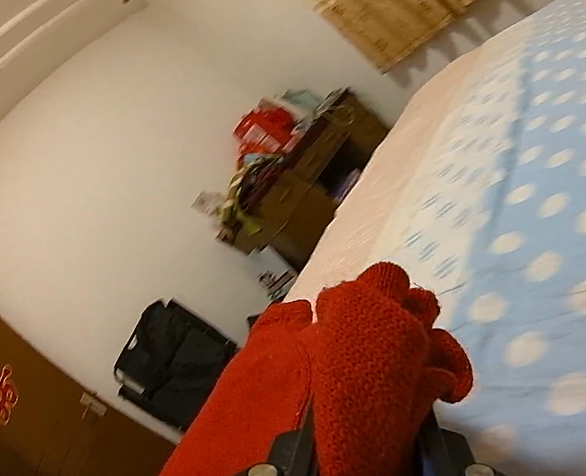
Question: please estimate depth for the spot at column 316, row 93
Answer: About 2.56 metres

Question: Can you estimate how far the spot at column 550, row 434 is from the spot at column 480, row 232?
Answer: About 0.24 metres

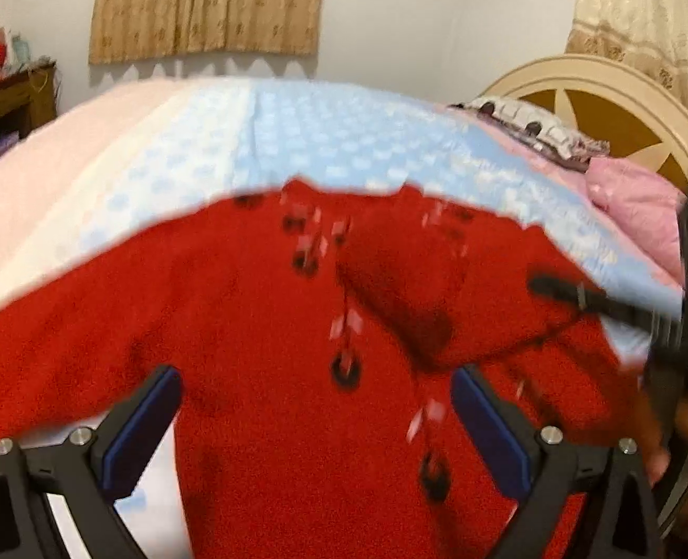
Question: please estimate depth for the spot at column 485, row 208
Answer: About 0.40 metres

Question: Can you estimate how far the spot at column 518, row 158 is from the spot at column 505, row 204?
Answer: About 0.43 metres

